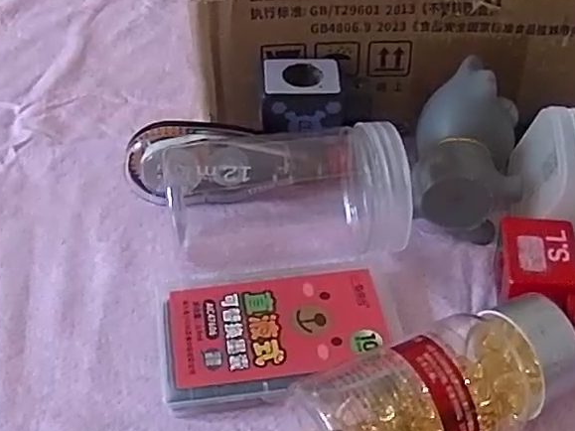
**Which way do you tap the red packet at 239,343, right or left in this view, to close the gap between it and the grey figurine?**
right

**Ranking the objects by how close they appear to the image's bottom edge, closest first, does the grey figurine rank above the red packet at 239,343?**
no

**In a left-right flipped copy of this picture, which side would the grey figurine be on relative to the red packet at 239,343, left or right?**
left

